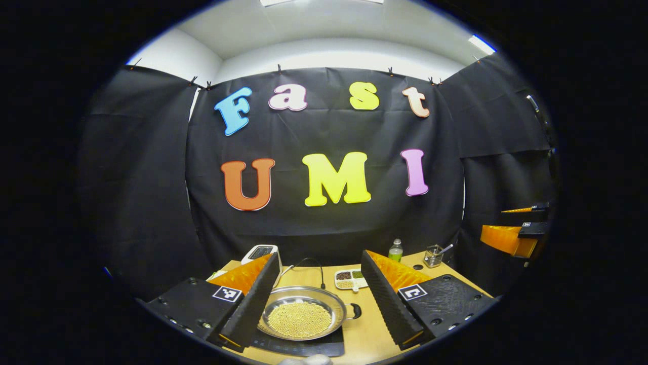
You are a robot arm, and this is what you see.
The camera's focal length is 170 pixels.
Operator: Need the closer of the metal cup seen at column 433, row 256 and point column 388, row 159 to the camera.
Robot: metal cup seen at column 433, row 256
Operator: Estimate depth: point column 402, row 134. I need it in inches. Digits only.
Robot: 34.1
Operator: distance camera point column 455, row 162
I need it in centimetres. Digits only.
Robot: 83.0
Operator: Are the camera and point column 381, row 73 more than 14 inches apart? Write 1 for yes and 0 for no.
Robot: 1
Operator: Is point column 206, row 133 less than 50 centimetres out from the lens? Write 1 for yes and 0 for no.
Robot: 0
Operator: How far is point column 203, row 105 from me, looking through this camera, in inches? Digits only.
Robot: 30.5
